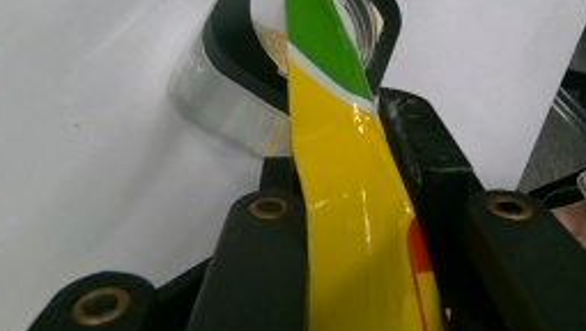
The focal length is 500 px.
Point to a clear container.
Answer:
(221, 95)

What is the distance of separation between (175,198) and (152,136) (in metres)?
0.032

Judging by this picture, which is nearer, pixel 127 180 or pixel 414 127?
pixel 414 127

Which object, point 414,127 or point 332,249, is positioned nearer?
point 332,249

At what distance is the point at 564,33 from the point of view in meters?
0.393

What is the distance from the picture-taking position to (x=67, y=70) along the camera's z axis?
234 millimetres

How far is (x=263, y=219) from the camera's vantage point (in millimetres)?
75

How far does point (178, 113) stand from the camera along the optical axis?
0.829 ft

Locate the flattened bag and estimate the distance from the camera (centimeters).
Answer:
(361, 228), 7.5 centimeters

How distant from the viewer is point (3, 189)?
21.6cm

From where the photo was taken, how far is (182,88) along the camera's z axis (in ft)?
0.827

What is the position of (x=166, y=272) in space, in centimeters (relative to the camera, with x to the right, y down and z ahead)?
(-5.9, 4.9, 23.9)

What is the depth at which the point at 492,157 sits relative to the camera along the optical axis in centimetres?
34.0

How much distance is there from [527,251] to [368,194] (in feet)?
0.078

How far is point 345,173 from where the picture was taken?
8.0cm

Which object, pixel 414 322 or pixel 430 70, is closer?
pixel 414 322

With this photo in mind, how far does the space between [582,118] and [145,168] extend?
1.433 m

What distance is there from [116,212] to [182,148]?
4.4cm

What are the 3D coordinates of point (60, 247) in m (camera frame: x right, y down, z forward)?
(-0.100, 0.035, 0.222)
